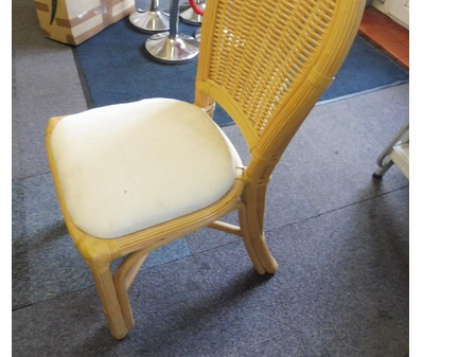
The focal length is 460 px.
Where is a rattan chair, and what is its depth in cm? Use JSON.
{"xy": [241, 72], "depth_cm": 107.3}
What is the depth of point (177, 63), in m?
1.978
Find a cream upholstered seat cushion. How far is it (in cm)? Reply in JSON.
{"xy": [140, 164], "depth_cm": 101.8}
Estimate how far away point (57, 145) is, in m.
1.058
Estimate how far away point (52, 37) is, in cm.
201.6
